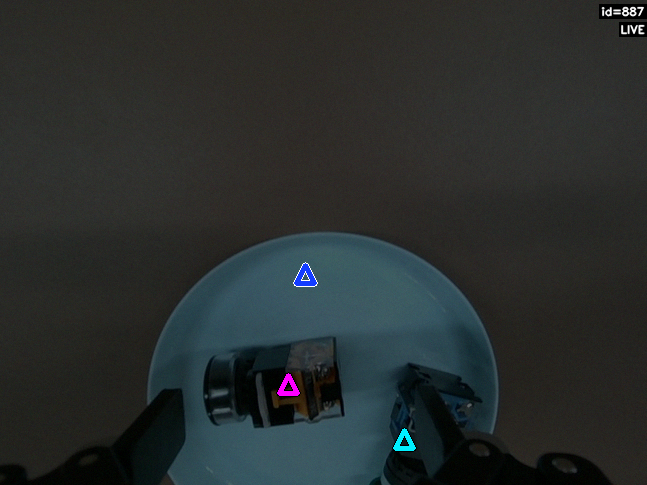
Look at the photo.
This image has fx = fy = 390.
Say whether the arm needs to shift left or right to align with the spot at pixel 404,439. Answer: right
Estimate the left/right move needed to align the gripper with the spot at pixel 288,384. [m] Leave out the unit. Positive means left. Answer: 0.008
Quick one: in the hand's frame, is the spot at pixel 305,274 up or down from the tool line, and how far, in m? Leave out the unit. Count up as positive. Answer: 0.043
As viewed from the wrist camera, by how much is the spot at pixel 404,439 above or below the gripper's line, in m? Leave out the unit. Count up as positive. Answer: -0.039
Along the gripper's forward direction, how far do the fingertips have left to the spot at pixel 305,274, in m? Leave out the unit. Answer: 0.053
